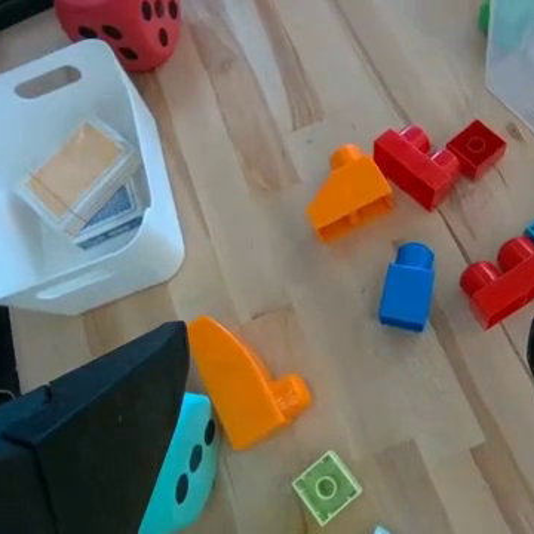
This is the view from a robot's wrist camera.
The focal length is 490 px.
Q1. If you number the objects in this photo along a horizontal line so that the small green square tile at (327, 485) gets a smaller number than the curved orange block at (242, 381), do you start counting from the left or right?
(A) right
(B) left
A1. A

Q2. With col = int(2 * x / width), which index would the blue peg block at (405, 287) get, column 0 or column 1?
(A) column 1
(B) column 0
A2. A

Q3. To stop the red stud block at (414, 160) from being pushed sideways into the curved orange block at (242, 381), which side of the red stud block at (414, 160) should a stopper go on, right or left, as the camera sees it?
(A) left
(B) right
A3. A

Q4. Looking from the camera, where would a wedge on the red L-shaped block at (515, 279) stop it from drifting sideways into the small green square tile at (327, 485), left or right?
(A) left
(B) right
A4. A

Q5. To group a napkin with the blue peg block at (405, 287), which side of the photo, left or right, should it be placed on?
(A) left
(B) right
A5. B

